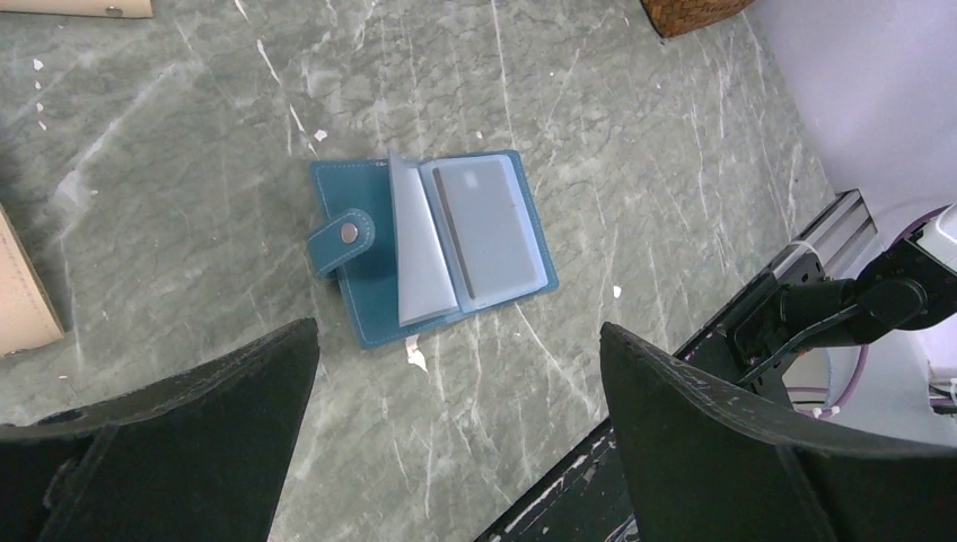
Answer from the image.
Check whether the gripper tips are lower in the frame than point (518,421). No.
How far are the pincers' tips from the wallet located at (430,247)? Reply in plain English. Distance from the fingertips to the wallet located at (430,247): 148 mm.
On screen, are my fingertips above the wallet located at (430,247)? No.
